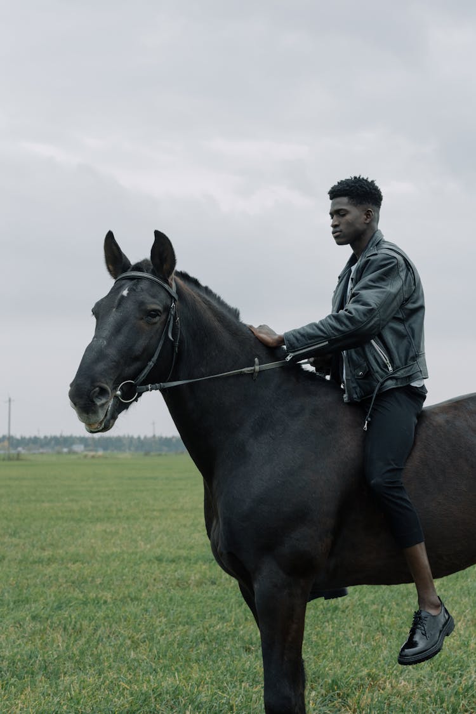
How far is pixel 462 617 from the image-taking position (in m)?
8.52

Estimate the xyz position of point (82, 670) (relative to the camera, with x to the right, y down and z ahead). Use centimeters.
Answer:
(-149, 300, 648)

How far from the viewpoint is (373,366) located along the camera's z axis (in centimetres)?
450

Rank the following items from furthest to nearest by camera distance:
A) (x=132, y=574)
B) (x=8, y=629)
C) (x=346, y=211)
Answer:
(x=132, y=574)
(x=8, y=629)
(x=346, y=211)

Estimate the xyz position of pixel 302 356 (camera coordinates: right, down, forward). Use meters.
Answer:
(0.43, 0.00, 4.52)

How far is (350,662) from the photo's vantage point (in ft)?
21.5

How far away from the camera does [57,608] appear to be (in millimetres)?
9344

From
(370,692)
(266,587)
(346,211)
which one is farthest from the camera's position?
(370,692)

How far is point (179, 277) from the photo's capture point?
15.9 feet

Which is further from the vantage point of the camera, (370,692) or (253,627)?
(253,627)

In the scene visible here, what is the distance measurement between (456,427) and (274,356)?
135cm

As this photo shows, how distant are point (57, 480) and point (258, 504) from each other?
4073 cm

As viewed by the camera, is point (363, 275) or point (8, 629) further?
point (8, 629)

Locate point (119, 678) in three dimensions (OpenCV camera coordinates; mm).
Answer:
(-1076, 2925, 6152)

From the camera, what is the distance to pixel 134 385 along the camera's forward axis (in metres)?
4.23

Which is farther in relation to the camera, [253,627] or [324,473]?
[253,627]

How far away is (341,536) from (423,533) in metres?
0.52

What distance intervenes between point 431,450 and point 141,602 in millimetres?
6409

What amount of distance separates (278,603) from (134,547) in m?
11.7

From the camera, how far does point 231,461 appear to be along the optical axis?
439cm

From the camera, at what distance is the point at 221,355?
15.1 ft

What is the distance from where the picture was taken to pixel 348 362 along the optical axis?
183 inches

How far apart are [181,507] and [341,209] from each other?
20.8m
